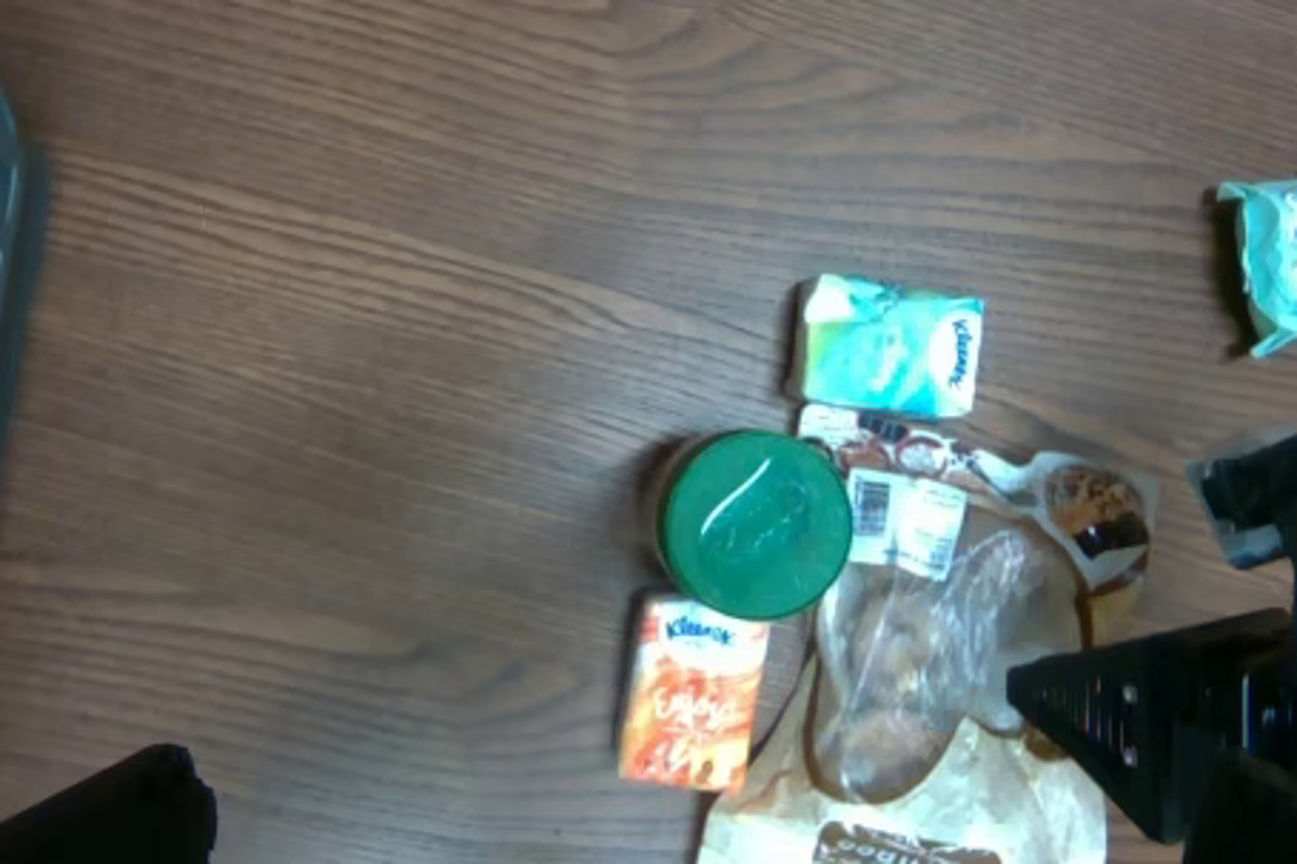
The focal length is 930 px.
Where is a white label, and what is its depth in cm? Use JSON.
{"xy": [905, 508], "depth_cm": 40.2}
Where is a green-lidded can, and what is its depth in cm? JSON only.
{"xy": [748, 489], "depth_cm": 31.0}
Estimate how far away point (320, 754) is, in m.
0.38
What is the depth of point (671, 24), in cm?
38.9
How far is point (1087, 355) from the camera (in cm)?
41.1
